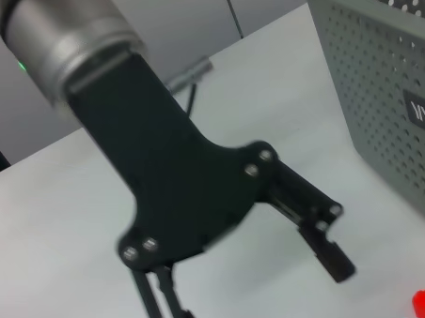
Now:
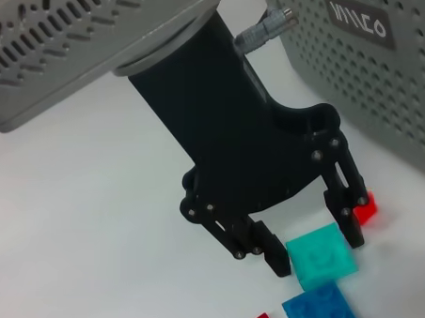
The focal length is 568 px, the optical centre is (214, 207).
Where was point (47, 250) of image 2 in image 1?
[101, 316]
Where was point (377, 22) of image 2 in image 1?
out of view
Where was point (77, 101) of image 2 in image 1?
hidden
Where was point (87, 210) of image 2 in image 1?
hidden
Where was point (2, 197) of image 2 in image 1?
[58, 255]
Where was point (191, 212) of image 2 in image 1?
moved
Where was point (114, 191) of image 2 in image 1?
hidden
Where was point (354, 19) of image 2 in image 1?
out of view
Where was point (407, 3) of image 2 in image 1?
out of view
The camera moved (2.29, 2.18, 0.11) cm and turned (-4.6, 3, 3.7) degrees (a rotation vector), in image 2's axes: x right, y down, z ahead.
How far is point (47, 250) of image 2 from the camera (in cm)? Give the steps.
Match in image 1: (101, 316)
Lens distortion: small
Without the rotation = (101, 316) rotated by (4.6, -3, -3.7) degrees = (77, 278)
Shift in x = 77 − 47 = 30 px
Pixels from centre = 77 − 214 = -137 px
Depth = (focal length × move right − pixels from centre × move ahead) / shift = (568 × 2.29 − (-137) × 0.11) / 30 = (1300.72 − (-15.07)) / 30 = 1315.79 / 30 = 43.9 cm
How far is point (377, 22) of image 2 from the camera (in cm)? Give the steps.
Match in image 1: out of view, so can't triangulate
Depth by eye ≈ 27.2 cm
